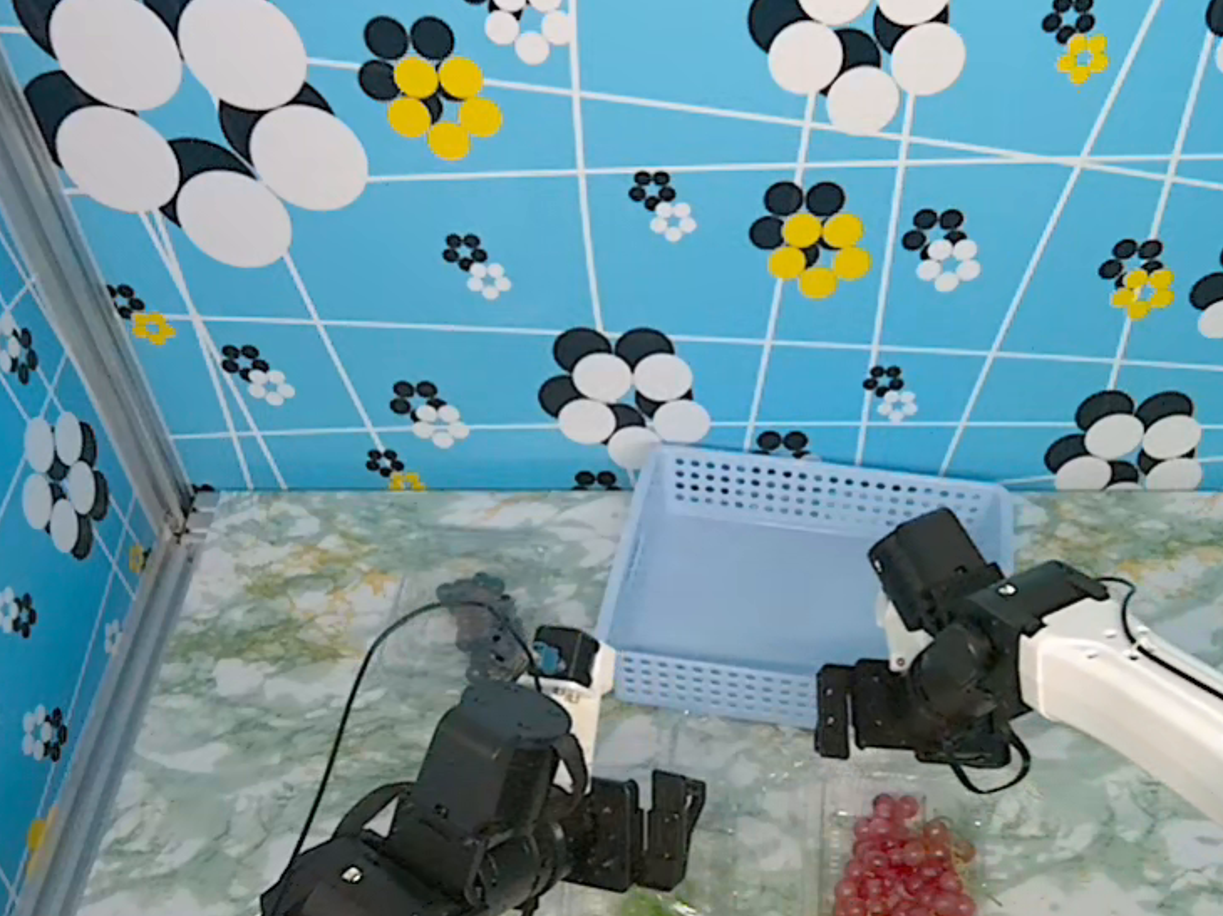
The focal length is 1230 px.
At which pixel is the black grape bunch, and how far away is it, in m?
(481, 618), 1.094 m
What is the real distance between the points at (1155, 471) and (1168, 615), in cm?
18.7
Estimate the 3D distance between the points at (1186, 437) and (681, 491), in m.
0.50
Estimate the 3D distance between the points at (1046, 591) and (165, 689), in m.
0.78
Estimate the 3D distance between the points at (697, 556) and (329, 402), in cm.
38.3
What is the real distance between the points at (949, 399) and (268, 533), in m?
0.68
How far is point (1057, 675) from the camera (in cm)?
66.3
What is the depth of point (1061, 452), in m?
1.23
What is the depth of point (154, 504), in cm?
123.7
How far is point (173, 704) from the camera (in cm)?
108.1
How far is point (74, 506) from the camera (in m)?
1.10
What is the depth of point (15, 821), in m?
1.05
